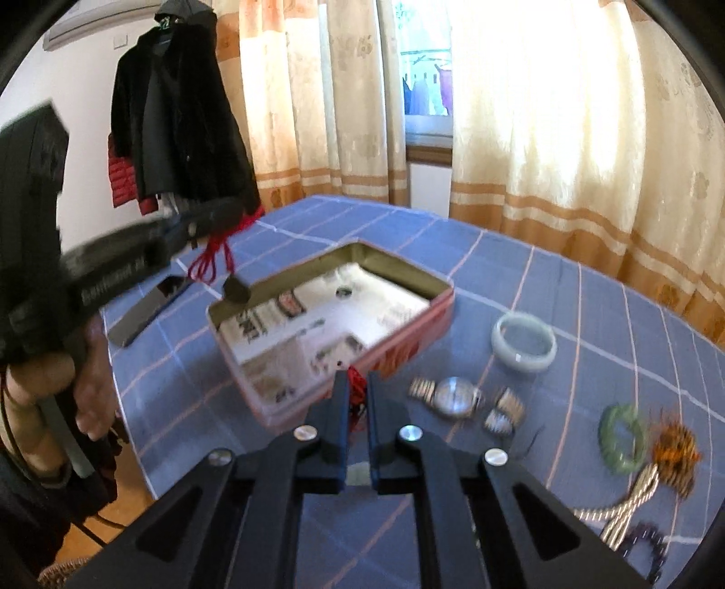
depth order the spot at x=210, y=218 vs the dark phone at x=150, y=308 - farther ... The dark phone at x=150, y=308.
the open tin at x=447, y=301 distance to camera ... 236 mm.
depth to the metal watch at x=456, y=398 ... 197 mm.
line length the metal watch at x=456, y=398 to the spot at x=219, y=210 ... 210 mm.
